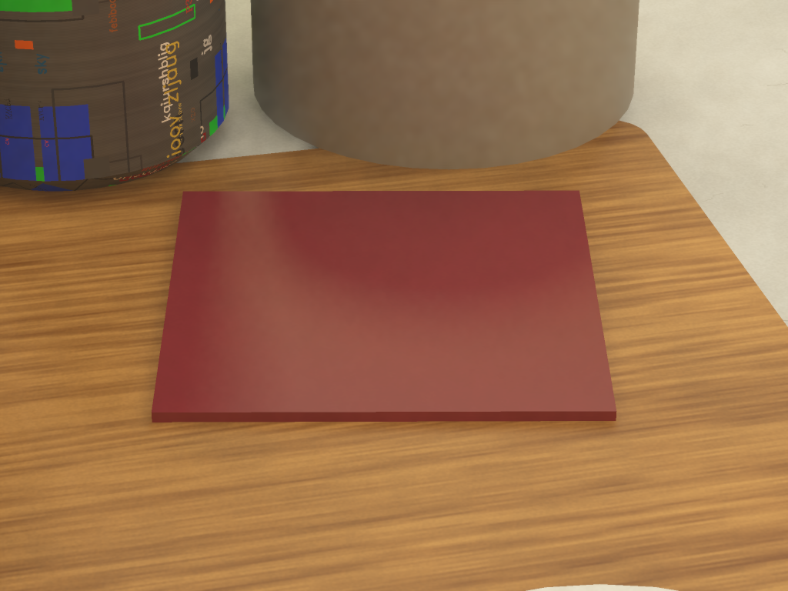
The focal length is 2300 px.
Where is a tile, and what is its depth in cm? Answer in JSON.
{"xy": [382, 309], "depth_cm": 50.4}
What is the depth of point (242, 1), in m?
0.655
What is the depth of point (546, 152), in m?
0.571
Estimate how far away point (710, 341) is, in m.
0.498
